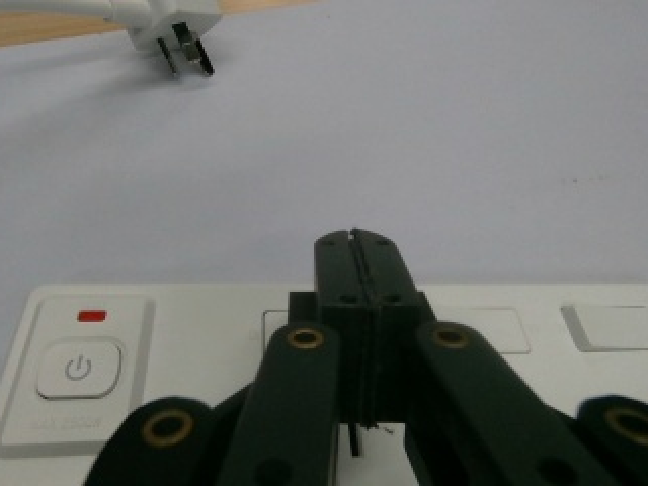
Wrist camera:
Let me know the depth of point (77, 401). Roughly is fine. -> Looks like 10 cm.
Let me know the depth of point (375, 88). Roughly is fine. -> Looks like 23 cm.
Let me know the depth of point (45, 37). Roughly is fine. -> Looks like 23 cm.
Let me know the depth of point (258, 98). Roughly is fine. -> Looks like 21 cm.
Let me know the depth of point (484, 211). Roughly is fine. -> Looks like 19 cm.
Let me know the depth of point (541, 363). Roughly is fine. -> Looks like 12 cm.
